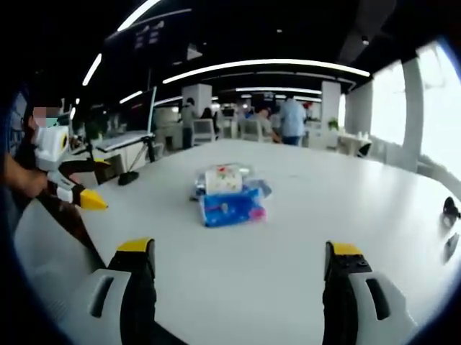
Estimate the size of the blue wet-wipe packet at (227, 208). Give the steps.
True size ≈ 12.8 cm
Opposite edges: (202, 212), (259, 203)
Size in pixels = sqrt((259 - 202)^2 + (212 - 203)^2) = 58 px
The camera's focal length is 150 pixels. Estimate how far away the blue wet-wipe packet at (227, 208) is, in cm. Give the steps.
Distance from the camera = focal length * true size / size in pixels = 150 * 12.8 / 58 = 33.1 cm
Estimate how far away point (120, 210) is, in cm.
31.8
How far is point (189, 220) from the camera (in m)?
0.314
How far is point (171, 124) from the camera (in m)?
4.097
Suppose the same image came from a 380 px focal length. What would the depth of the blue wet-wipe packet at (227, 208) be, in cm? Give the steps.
Distance from the camera = focal length * true size / size in pixels = 380 * 12.8 / 58 = 83.9 cm
